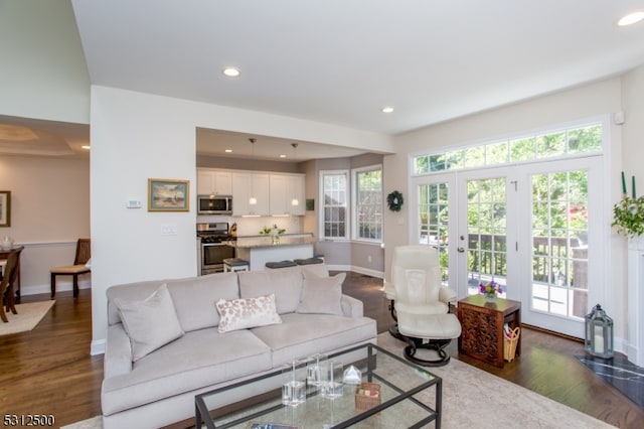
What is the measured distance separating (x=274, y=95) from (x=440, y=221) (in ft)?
10.4

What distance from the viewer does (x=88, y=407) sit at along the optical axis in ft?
7.87

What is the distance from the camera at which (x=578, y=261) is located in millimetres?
3629

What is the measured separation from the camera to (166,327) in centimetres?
241

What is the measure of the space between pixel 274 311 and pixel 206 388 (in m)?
0.89

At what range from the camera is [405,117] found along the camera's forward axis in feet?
15.2

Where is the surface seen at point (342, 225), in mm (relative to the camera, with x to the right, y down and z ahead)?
(514, 263, 7922)

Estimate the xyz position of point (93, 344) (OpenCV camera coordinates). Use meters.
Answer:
(-2.39, 1.36, 3.32)

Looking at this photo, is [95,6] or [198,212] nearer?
[95,6]

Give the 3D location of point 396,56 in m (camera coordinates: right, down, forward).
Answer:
(0.66, -1.39, 2.81)

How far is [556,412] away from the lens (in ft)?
7.52

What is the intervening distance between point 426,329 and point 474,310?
628 mm

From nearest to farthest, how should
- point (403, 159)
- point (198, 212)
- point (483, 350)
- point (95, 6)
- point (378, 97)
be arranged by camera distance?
point (95, 6), point (483, 350), point (378, 97), point (403, 159), point (198, 212)

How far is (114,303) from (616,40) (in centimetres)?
457

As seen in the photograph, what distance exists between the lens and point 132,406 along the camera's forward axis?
6.13ft

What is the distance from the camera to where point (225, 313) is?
2727mm

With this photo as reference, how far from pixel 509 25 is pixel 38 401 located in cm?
456

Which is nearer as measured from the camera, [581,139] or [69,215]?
[581,139]

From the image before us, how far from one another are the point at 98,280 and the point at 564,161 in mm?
5348

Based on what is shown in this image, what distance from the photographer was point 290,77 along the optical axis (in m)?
3.21

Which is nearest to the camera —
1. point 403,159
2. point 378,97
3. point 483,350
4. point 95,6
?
point 95,6

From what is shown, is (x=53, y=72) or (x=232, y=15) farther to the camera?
(x=53, y=72)

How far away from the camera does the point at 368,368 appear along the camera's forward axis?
2.27 m
